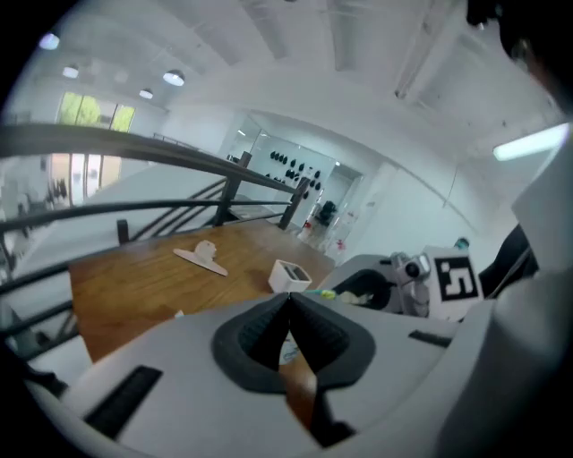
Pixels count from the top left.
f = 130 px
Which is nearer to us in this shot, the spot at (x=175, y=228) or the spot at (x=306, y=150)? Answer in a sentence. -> Of the spot at (x=306, y=150) and the spot at (x=175, y=228), the one nearer the lens is the spot at (x=175, y=228).
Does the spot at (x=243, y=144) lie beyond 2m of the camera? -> Yes
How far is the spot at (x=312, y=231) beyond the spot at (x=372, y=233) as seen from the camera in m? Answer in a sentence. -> Behind the spot at (x=372, y=233), at a greater camera distance, sits the spot at (x=312, y=231), by 3.12m.
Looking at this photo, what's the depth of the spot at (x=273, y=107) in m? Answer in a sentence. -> The camera depth at the spot at (x=273, y=107) is 2.06m.
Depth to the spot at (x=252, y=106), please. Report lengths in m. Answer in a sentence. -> Measured from the camera, the spot at (x=252, y=106) is 2.17m away.
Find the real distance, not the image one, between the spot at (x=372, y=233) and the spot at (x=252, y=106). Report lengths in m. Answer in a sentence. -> The estimated distance from the spot at (x=252, y=106) to the spot at (x=372, y=233) is 3.31m.
